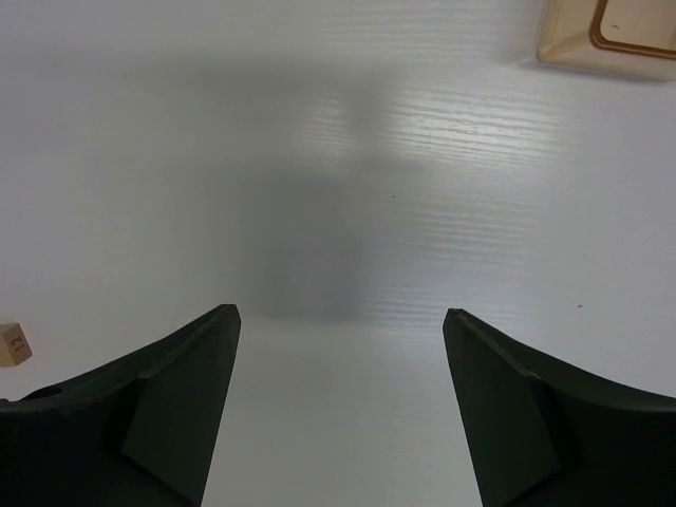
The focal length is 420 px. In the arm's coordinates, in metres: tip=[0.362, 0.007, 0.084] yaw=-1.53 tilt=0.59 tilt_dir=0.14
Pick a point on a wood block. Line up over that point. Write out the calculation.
Wood block: at (15, 349)
Where the gripper would land: (350, 249)
Offset right in the picture ~ -0.220 m
Offset up in the picture ~ -0.068 m
Picture right, in the arm's axes = (cos(yaw), sin(yaw)) = (cos(-1.53), sin(-1.53)) = (0.041, -0.999)
Picture up, in the arm's axes = (-sin(yaw), cos(yaw)) = (0.999, 0.041)
Move = offset right * picture right + offset up * picture up = -0.220 * (0.041, -0.999) + (-0.068) * (0.999, 0.041) = (-0.077, 0.217) m
Target = tip + move = (0.362, 0.007) + (-0.077, 0.217) = (0.285, 0.224) m
Length of the move = sqrt((-0.077)**2 + 0.217**2) = 0.230 m
Lined up already (within 0.02 m)? 0.230 >= 0.02, so no
